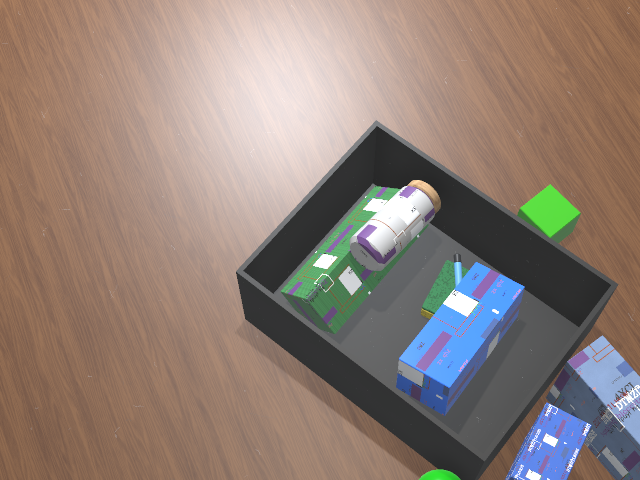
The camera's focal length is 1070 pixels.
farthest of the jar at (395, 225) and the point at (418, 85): point at (418, 85)
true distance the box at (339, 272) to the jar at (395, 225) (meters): 0.11
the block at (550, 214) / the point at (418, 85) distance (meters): 0.33
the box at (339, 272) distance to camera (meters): 1.49
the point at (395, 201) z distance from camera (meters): 1.48
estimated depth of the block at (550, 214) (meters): 1.56
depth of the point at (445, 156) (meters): 1.67
